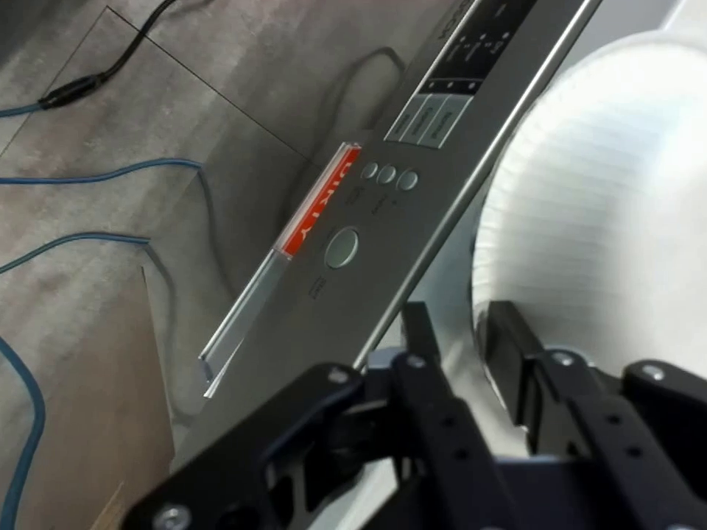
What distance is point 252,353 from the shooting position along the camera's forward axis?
28.2cm

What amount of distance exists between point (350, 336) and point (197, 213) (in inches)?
31.53

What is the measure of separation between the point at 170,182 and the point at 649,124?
0.891 m

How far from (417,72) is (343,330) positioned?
6.05 inches

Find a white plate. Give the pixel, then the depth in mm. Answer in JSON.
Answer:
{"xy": [641, 220], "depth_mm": 154}

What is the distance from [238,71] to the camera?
37.46 inches

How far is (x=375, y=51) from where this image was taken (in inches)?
40.42

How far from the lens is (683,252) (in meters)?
0.158

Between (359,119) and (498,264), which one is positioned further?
(359,119)

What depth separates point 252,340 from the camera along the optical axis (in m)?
0.289

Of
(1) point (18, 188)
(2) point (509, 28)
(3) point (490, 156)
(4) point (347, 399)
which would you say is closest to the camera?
(4) point (347, 399)

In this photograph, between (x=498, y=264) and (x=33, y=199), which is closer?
(x=498, y=264)

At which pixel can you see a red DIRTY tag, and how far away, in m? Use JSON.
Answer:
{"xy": [319, 202], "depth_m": 0.315}

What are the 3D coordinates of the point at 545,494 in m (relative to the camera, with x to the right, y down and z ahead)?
(0.031, 0.038, 0.087)

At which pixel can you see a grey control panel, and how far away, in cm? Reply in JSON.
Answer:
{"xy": [391, 220], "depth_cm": 24.2}

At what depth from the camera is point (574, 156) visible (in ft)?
0.514

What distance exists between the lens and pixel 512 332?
14.5cm

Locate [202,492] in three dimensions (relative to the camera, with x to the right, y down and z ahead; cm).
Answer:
(-2.4, 3.6, 8.7)

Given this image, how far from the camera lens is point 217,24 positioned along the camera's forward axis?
92.6 centimetres

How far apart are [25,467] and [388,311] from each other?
0.328m
